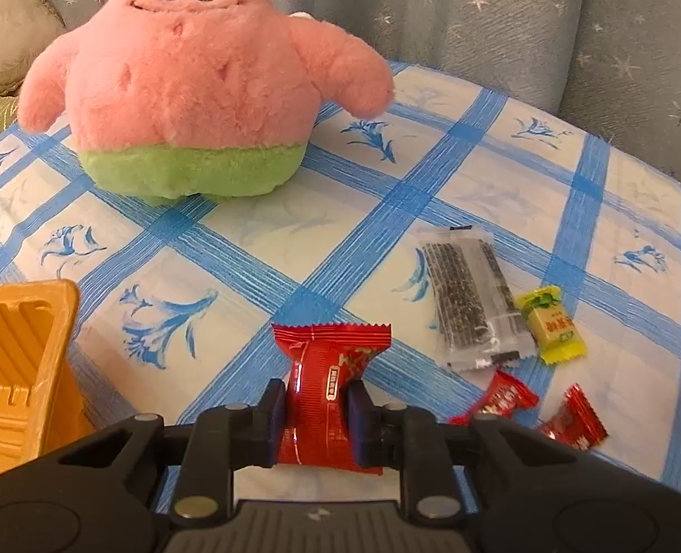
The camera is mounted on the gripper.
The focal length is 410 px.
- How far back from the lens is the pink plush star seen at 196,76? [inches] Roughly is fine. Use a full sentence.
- The distance between the lens and the pink plush star seen at 196,76 is 7 in.
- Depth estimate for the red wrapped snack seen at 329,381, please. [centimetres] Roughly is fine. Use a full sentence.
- The red wrapped snack seen at 329,381 is at a depth of 14 cm.
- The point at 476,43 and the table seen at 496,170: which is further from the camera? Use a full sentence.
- Of the pair the point at 476,43 and the table seen at 496,170, the one farther out is the point at 476,43.
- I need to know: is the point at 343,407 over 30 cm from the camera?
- Nope
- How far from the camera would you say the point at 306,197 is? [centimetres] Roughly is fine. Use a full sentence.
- The point at 306,197 lies at roughly 28 cm from the camera.
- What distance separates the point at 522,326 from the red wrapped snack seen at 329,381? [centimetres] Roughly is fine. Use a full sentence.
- The distance of the point at 522,326 from the red wrapped snack seen at 329,381 is about 11 cm.
